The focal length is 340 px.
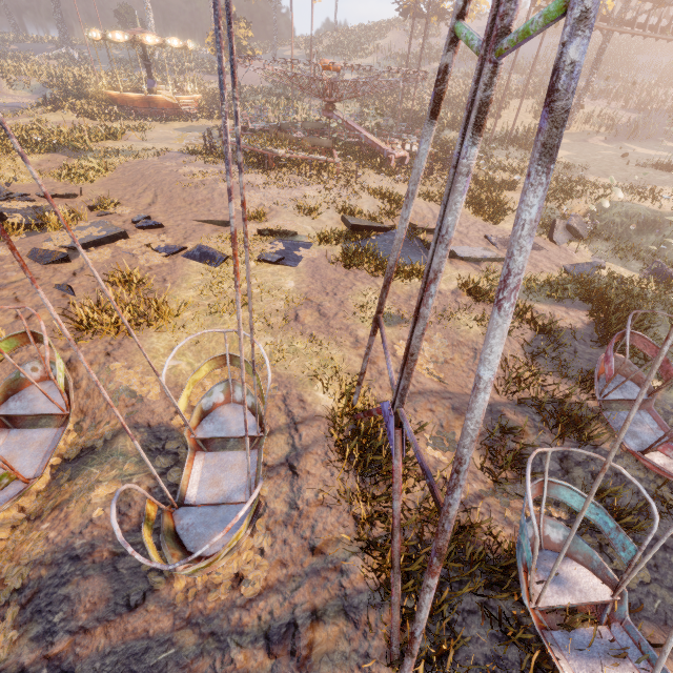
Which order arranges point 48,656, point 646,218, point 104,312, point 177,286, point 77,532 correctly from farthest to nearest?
point 646,218 → point 177,286 → point 104,312 → point 77,532 → point 48,656

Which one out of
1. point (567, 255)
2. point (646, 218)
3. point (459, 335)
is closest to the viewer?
point (459, 335)

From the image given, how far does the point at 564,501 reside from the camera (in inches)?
140

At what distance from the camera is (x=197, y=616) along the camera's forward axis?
3.35 metres

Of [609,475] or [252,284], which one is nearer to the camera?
[609,475]

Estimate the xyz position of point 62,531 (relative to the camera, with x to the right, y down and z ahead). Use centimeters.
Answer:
(-301, 214, 369)

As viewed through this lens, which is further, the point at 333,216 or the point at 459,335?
the point at 333,216

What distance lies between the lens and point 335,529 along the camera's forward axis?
3.80 meters

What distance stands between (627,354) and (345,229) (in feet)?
27.1

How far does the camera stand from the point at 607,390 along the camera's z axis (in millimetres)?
5324

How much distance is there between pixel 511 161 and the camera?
19531 millimetres

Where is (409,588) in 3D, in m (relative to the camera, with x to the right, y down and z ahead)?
(0.70, 2.40, 3.21)

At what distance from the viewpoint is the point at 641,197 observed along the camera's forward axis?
12.3 metres

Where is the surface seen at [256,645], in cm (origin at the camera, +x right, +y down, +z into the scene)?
(-76, 291, 318)

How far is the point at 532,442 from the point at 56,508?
652 centimetres

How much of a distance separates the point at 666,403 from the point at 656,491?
2.09 m

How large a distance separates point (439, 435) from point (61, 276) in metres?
8.64

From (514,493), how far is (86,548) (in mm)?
5092

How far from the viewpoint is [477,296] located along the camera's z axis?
8.14m

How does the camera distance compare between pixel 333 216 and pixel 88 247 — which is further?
pixel 333 216

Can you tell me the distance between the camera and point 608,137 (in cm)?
2714

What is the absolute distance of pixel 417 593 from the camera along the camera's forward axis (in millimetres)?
3350

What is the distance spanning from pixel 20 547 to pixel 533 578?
18.1 feet
